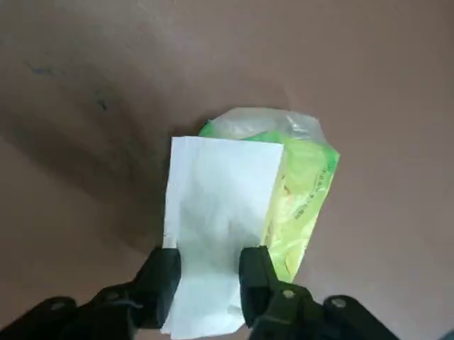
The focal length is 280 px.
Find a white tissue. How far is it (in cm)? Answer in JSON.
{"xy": [221, 178], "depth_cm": 14.9}
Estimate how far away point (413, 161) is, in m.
0.264
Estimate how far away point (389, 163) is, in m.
0.256
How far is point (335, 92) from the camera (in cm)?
20.9
